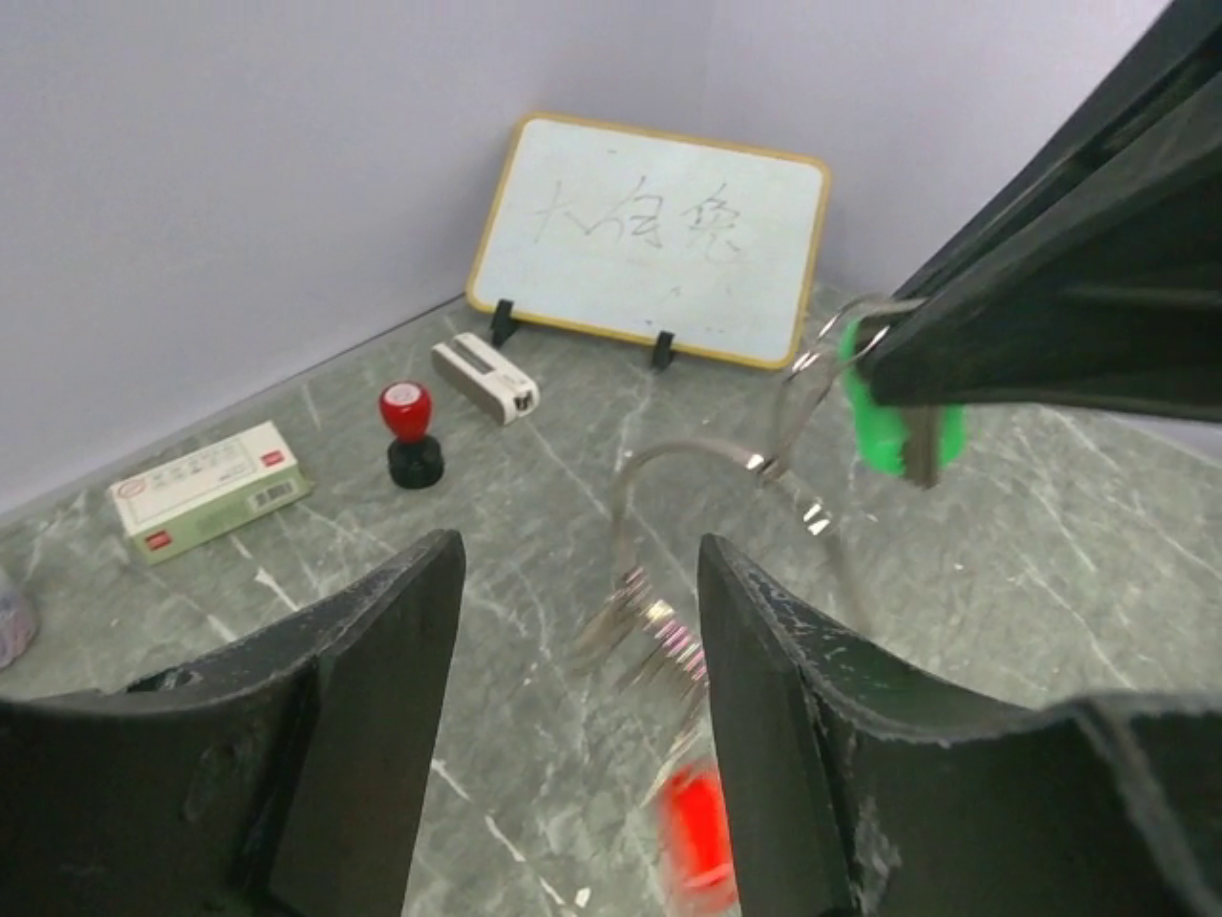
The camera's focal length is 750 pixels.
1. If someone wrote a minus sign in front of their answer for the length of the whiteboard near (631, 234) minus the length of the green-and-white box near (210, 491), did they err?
yes
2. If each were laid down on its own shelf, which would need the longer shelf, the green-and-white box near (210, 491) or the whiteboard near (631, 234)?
the whiteboard
